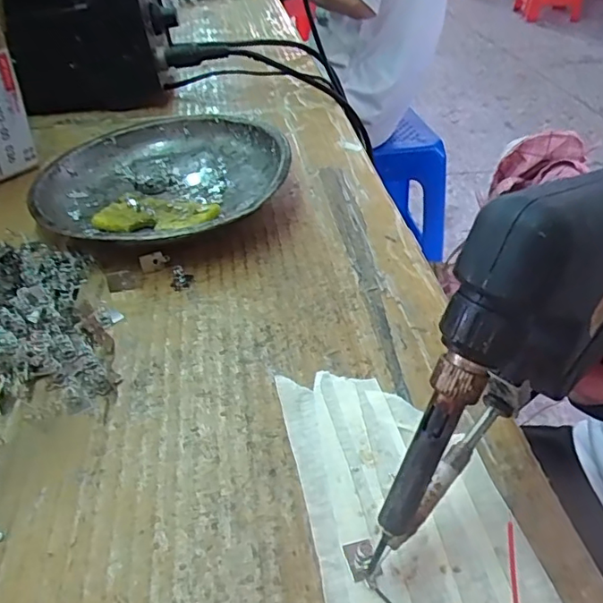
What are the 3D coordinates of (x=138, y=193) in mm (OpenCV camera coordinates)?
(-99, -65, 339)

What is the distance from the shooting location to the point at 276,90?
472 mm

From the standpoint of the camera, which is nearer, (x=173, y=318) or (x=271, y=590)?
(x=271, y=590)

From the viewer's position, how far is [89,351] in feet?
0.77

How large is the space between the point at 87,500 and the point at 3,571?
0.03 meters

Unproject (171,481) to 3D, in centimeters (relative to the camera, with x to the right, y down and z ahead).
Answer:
(-4.4, 6.1, 19.0)

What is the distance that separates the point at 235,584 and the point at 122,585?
3.3cm

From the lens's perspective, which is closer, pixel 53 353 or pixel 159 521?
pixel 159 521

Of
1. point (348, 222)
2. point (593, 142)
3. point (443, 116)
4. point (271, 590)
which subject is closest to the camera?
point (271, 590)

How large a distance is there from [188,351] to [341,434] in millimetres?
77

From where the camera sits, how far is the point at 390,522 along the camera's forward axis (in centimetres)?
14.9

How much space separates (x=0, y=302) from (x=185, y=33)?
47.0cm

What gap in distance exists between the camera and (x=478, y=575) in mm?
164

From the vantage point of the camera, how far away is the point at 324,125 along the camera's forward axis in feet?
1.36

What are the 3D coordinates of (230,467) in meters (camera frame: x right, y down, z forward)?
(-0.025, 0.057, 0.193)

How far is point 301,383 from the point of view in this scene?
0.732 ft

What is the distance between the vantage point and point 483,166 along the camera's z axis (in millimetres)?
1998

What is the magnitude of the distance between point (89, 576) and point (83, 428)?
0.06m

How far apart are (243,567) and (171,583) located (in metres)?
0.02

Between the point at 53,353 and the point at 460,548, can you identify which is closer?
the point at 460,548

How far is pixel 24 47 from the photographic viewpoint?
15.64 inches

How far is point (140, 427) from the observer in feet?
0.68

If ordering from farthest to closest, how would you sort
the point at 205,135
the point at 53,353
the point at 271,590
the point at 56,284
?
the point at 205,135, the point at 56,284, the point at 53,353, the point at 271,590
